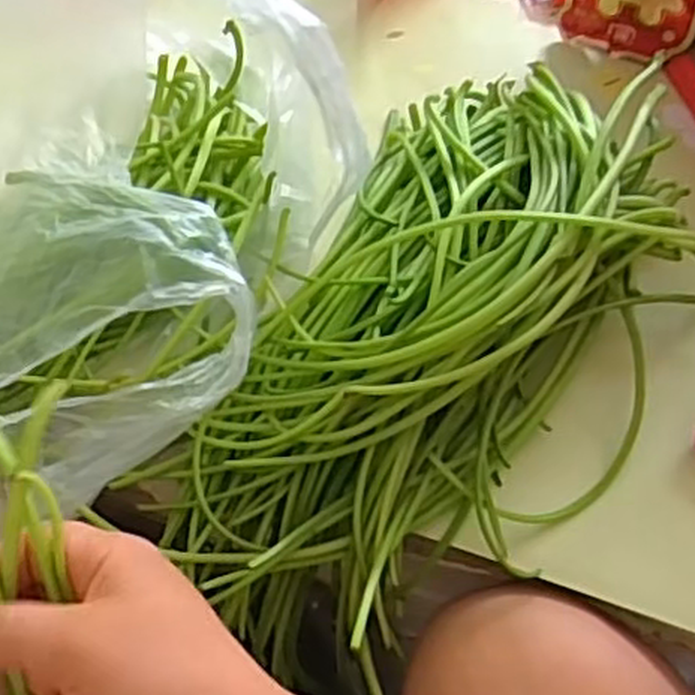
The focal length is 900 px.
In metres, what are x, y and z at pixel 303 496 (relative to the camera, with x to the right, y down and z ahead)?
(-0.021, 0.069, 0.424)

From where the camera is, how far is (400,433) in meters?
0.42

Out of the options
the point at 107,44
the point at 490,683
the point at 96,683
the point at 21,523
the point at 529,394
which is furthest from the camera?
the point at 107,44

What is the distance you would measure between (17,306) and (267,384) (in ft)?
0.41

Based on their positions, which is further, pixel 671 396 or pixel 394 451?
pixel 671 396

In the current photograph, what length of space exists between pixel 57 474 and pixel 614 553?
258 mm

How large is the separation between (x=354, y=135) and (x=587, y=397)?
179mm

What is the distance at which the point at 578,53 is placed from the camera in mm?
616

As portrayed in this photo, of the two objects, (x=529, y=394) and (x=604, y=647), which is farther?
(x=529, y=394)

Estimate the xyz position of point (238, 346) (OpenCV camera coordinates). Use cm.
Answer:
(-5.1, 0.0, 41.8)

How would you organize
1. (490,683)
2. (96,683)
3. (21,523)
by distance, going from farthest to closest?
(490,683) > (21,523) > (96,683)

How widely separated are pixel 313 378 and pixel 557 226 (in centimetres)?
13.7

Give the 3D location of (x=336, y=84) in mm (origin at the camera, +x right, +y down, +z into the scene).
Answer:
(-5, -115, 393)

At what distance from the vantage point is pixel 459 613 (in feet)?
1.37

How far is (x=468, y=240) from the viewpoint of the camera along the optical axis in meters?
0.46

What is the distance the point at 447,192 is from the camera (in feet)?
1.57

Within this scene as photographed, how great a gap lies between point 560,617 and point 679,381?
150 mm

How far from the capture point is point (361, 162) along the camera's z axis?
0.42 metres

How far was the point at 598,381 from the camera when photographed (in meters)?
0.47

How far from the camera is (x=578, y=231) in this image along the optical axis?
17.00 inches

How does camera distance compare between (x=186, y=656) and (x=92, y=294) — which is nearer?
(x=186, y=656)

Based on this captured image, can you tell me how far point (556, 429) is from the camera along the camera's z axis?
456mm

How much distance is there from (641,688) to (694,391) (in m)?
0.15
